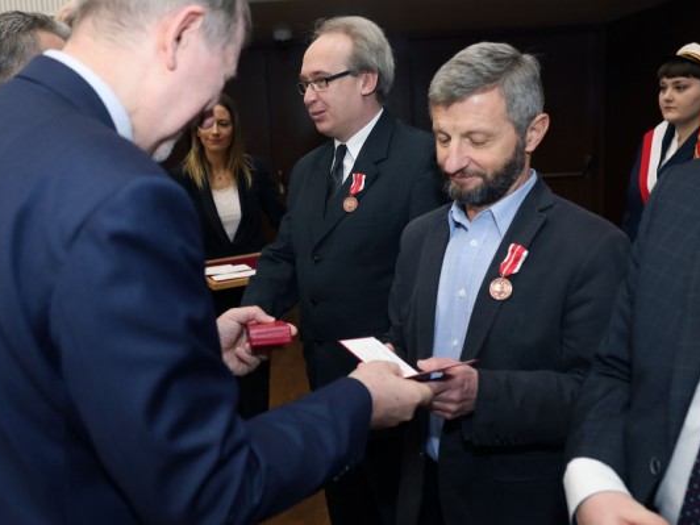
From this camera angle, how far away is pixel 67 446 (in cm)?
94

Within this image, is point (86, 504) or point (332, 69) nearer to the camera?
point (86, 504)

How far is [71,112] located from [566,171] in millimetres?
8122

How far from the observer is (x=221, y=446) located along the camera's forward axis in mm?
934

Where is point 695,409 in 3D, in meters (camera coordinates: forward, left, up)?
(1.18, -0.57, -0.24)

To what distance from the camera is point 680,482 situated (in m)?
1.19

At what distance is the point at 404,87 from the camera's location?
8.36 meters

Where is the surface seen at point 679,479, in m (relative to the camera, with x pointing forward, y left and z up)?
(1.19, -0.55, -0.36)

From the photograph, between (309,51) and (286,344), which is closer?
(286,344)

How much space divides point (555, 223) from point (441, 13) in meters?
5.47

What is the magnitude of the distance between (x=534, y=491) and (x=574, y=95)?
294 inches

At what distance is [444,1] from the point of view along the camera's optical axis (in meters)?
6.02

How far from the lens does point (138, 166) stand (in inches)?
34.2

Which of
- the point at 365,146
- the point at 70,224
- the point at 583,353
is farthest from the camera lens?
the point at 365,146

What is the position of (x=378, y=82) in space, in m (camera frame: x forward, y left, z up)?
(2.77, -0.11, 0.70)

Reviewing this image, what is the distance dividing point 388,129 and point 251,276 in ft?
2.87

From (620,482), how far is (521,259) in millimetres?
618

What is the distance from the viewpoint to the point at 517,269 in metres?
1.73

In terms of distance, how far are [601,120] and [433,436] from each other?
23.9ft

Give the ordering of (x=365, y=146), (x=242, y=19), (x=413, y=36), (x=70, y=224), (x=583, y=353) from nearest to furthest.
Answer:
(x=70, y=224) < (x=242, y=19) < (x=583, y=353) < (x=365, y=146) < (x=413, y=36)

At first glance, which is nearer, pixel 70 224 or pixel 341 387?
pixel 70 224

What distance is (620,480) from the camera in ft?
4.13

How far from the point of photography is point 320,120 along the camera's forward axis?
2747 mm
